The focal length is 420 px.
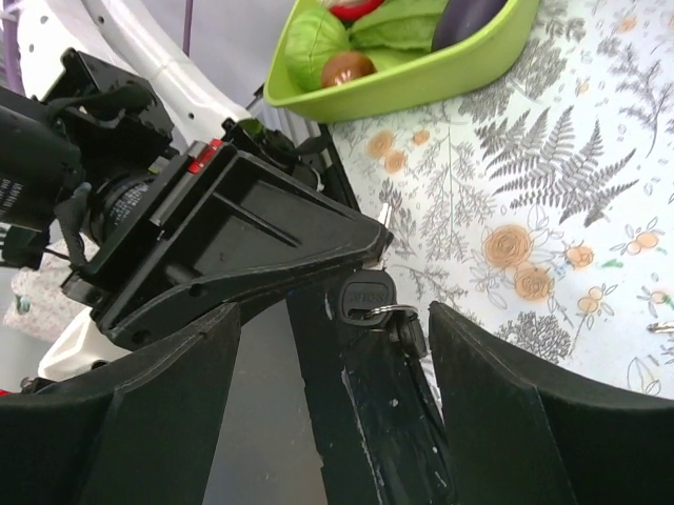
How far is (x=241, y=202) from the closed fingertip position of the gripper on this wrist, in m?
0.076

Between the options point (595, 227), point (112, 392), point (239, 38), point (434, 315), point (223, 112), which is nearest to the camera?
point (112, 392)

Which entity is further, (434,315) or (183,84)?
(183,84)

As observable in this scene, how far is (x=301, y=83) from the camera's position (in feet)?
1.876

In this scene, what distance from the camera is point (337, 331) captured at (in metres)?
0.436

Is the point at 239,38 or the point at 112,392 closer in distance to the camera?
the point at 112,392

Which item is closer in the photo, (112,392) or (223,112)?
(112,392)

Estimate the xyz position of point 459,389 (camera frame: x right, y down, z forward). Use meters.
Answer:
(0.033, 0.035, 0.110)

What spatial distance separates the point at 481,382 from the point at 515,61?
42.9 cm

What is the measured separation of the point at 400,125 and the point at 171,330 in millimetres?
393

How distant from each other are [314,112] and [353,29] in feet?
0.456

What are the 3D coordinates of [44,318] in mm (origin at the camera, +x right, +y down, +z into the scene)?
(-516, 108, 721)

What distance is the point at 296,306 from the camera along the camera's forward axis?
19.26 inches

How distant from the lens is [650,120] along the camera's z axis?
0.320m

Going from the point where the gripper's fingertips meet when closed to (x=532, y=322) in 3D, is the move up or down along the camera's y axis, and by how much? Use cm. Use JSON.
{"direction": "down", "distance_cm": 3.2}

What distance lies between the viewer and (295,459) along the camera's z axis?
16.19 inches

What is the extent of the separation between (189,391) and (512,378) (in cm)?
7.2

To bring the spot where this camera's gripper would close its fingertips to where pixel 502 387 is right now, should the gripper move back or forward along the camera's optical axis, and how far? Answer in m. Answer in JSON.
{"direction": "back", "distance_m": 0.068}

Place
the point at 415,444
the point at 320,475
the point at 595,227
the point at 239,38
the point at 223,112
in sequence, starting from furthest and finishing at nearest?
1. the point at 239,38
2. the point at 223,112
3. the point at 320,475
4. the point at 415,444
5. the point at 595,227

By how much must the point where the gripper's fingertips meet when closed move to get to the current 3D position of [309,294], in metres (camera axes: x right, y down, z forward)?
(-0.032, 0.024, 0.334)

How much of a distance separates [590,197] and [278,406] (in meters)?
0.361

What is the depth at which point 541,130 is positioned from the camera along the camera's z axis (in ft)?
1.230

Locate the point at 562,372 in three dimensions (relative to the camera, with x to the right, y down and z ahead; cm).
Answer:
(4.6, 2.4, 8.4)

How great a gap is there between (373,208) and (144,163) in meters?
0.256

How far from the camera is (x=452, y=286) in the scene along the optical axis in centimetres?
37.4

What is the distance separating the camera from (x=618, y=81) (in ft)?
1.142

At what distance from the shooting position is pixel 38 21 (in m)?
0.286
